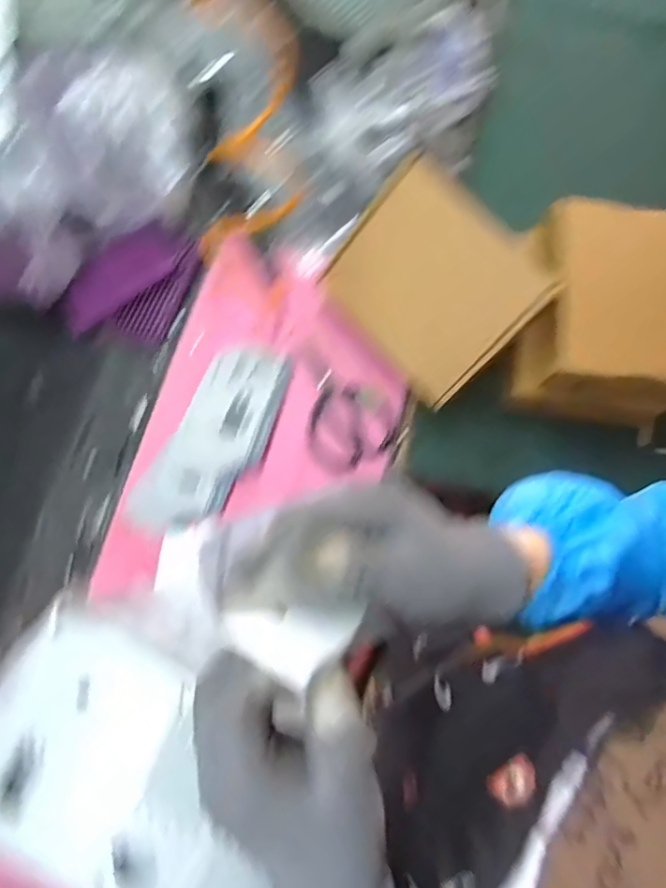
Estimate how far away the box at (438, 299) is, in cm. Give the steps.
Opposite edges: (370, 205), (512, 342)
Actual size ≈ 22.1 cm
Size in pixels = √((512 − 370)² + (342 − 205)²) = 197 px
Focal length ≈ 560 px
Depth = focal length × actual size ÷ size in pixels = 560 × 22.1 ÷ 197 = 62.8 cm
